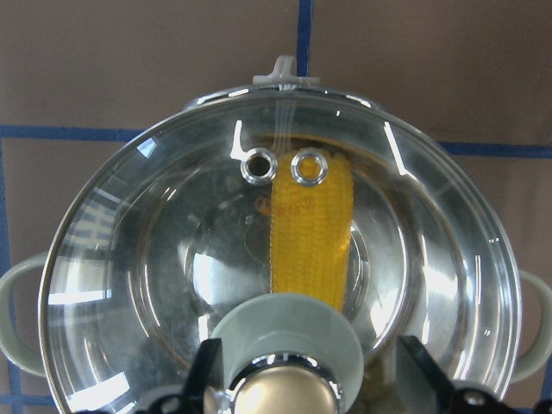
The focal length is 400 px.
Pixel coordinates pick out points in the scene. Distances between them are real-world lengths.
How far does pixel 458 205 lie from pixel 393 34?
0.16 m

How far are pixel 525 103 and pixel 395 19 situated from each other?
124 millimetres

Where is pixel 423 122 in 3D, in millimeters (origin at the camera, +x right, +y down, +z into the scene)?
(113, -65, 316)

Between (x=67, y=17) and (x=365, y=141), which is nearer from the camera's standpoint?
(x=365, y=141)

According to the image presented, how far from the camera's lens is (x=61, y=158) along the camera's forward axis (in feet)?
1.04

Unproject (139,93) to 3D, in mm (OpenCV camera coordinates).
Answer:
(-110, -86, 308)

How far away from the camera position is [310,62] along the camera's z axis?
0.31 metres

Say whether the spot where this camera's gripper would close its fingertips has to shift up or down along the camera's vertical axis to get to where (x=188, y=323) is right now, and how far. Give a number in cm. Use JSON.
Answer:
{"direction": "down", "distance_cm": 2.2}

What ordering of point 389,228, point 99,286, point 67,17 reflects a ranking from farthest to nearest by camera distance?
point 67,17, point 389,228, point 99,286

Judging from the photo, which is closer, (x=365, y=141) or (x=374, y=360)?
(x=365, y=141)

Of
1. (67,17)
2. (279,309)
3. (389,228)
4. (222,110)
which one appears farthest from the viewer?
(67,17)

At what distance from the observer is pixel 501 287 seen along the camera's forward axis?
0.677ft

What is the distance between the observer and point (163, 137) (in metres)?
0.19

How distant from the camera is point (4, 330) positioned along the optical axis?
8.49 inches

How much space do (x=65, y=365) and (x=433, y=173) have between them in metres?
0.21

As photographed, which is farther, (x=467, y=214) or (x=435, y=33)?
(x=435, y=33)

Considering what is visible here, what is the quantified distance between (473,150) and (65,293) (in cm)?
30.4

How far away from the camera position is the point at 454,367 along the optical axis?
22.5cm

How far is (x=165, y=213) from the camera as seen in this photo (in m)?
0.24

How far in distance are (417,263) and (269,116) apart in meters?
0.13

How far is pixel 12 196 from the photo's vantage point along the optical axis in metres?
0.32

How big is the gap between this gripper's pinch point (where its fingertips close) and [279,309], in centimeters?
2.1

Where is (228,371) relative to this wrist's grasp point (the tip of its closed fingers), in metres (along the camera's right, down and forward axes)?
(-0.031, 0.005, -0.004)

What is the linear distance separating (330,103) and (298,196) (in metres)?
0.06

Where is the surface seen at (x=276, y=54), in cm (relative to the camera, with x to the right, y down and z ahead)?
(-0.4, -11.4, 30.5)

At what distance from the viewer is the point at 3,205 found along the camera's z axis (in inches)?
12.73

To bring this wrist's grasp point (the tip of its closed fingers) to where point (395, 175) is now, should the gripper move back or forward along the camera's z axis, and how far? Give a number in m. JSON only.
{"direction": "forward", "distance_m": 0.057}
